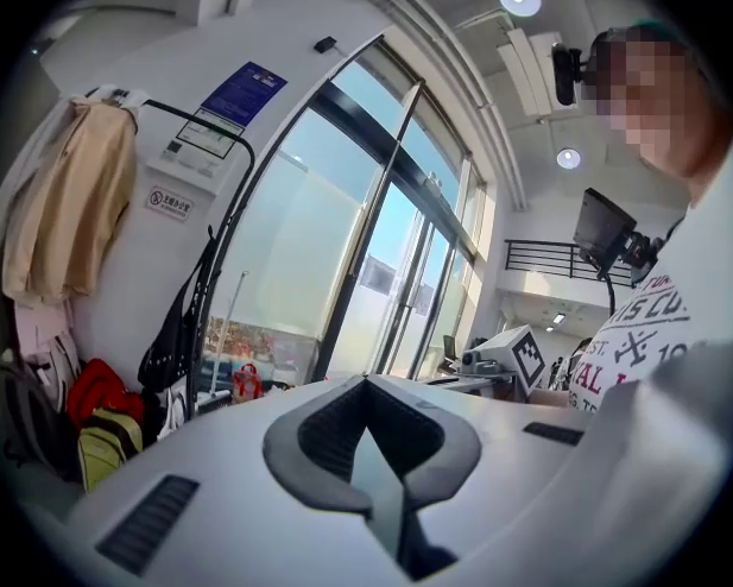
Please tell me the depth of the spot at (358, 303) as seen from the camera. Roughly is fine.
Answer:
around 172 centimetres
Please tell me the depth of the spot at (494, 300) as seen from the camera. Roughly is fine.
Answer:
around 379 centimetres
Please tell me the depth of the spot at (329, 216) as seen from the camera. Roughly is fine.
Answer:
around 143 centimetres
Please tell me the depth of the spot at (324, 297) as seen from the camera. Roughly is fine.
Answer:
around 154 centimetres
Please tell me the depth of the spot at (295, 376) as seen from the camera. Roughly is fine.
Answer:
around 147 centimetres
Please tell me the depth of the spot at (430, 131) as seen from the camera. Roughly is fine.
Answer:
around 205 centimetres
